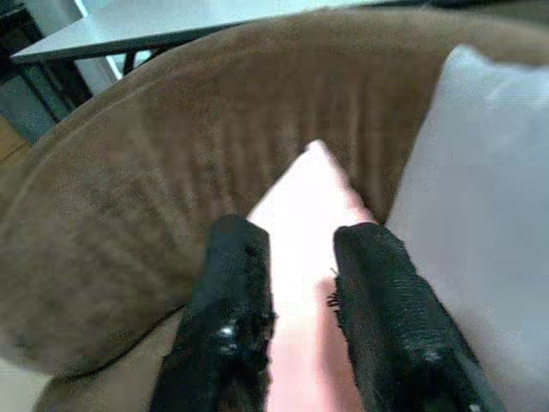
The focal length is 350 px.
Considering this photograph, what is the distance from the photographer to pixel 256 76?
428mm

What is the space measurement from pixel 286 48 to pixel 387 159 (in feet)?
0.59

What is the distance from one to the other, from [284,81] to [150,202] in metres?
0.25

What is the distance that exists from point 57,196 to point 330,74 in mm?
387

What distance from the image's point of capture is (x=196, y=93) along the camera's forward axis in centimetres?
45.3

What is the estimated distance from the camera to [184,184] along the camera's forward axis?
48.1 cm

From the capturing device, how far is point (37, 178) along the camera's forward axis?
1.513ft

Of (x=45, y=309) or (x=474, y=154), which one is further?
(x=45, y=309)

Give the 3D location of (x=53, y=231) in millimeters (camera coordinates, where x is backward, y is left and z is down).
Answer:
(-466, 299, 37)

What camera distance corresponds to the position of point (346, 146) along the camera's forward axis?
399 millimetres

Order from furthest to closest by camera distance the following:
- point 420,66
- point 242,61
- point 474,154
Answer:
point 242,61
point 420,66
point 474,154

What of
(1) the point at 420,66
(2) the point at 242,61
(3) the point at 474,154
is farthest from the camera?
(2) the point at 242,61

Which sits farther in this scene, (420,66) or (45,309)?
(45,309)

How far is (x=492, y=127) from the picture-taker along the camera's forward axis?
20.3 centimetres

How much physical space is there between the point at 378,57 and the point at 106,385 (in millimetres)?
579

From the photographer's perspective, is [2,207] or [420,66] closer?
[420,66]

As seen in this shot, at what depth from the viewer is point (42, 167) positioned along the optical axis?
46.4 cm

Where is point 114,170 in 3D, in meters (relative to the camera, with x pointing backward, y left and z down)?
(-0.479, 0.223, -0.046)

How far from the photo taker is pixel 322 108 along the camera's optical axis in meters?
0.40

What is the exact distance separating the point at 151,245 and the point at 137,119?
0.600 feet

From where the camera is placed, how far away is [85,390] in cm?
52.0

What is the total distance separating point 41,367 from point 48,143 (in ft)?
1.04

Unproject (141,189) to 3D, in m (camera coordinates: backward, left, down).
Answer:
(-0.488, 0.189, -0.020)
